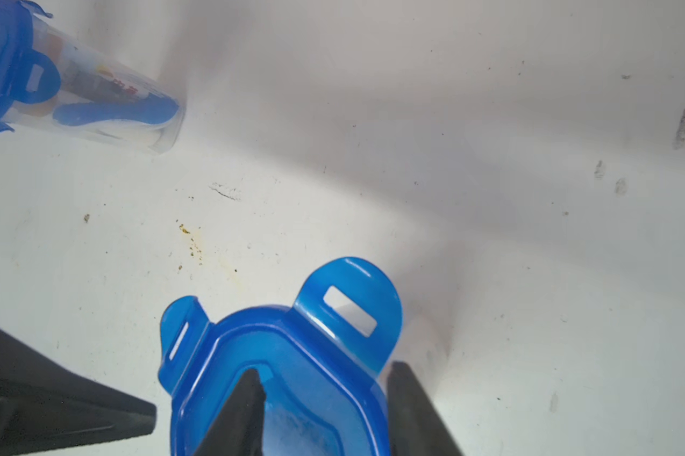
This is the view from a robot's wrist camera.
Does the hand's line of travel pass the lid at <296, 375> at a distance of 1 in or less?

Yes.

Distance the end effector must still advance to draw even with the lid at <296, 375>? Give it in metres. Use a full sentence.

Looking down the gripper's axis, the fingertips are behind the lid at <296, 375> by 0.014 m.

